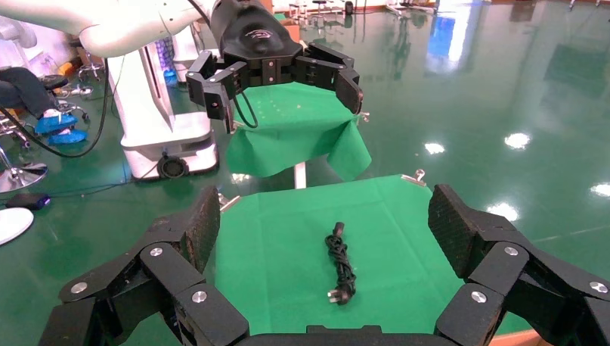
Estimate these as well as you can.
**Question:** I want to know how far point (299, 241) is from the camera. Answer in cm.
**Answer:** 75.2

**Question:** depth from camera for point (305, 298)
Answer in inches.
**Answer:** 24.6

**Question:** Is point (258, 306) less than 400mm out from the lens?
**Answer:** No

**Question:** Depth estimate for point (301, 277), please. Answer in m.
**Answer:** 0.666

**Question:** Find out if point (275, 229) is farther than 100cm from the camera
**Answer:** No

